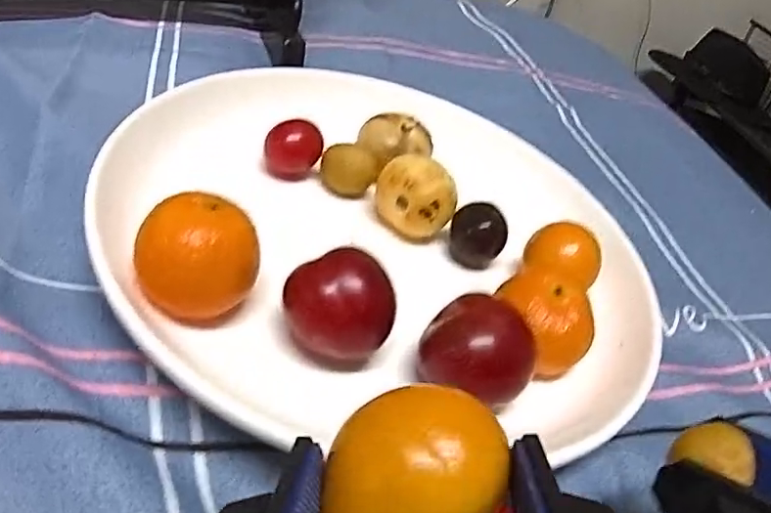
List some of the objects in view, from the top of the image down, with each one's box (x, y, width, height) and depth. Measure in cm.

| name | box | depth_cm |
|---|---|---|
| white plate | [84, 68, 577, 398] | 27.4 |
| small red fruit | [263, 118, 61, 62] | 27.5 |
| black round fruit | [448, 202, 60, 68] | 27.2 |
| small red fruit | [282, 247, 114, 118] | 19.2 |

